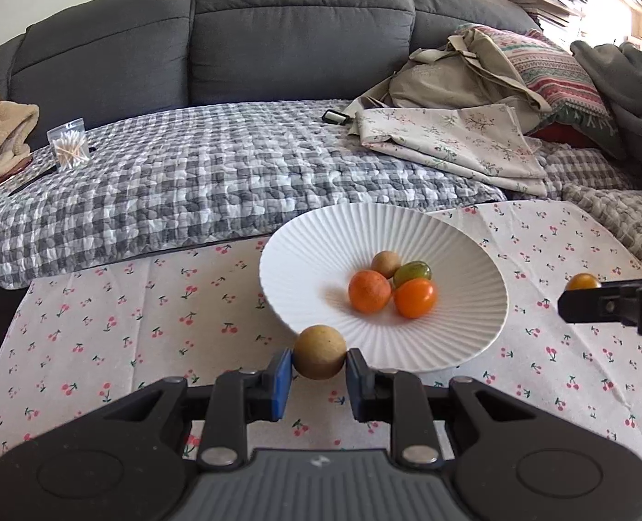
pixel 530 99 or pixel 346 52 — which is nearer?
pixel 530 99

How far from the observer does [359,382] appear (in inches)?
4.25

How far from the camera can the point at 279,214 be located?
1.284 feet

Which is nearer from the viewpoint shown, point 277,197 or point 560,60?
point 277,197

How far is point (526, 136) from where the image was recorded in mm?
546

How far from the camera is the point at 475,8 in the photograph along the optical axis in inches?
30.60

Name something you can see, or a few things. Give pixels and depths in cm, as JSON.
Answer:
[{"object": "round tan-brown fruit", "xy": [320, 351], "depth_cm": 14.6}, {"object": "cherry-print tabletop", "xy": [140, 334], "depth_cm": 27.9}, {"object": "white ribbed plate", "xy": [462, 252], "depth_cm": 32.4}]

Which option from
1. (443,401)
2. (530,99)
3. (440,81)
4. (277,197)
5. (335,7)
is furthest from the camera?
(335,7)

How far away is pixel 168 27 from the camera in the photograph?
678mm

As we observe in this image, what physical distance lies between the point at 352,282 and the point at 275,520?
248 millimetres

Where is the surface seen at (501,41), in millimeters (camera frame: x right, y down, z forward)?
(447, -553, 635)

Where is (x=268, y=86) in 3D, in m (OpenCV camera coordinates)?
(-0.128, -0.428, 0.758)

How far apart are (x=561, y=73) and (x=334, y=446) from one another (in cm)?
82.0

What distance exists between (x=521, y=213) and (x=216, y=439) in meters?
0.47

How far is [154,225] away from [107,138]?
42.2cm

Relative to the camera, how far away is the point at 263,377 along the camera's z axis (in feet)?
0.36

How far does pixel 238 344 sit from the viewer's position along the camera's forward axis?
0.27 meters

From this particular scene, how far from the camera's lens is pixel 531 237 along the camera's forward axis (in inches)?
15.46
